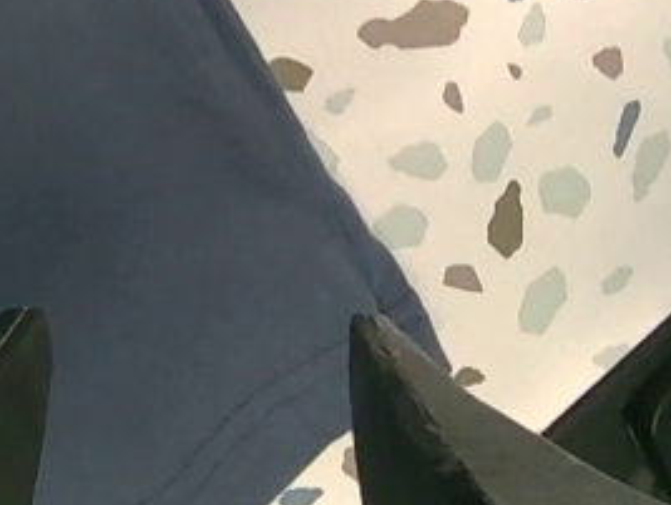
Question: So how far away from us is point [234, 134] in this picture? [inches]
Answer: Somewhere near 8.7 in.

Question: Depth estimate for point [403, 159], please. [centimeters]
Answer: Around 24.6 cm.

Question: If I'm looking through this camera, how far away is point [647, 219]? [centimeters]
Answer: I'd estimate 29.1 cm.

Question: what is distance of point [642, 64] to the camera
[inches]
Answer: 10.9 in or so.

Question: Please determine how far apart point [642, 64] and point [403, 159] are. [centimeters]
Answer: They're about 8.0 cm apart.

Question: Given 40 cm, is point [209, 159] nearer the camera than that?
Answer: yes

